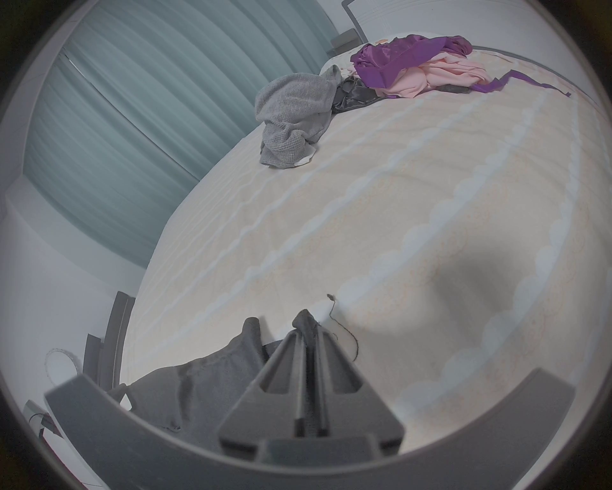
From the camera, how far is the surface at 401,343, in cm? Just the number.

7.7

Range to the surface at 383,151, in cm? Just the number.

15.8

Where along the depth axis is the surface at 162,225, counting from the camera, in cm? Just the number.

144.1

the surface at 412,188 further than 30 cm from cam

No

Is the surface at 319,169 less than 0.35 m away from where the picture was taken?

Yes

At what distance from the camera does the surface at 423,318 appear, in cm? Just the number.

7.7

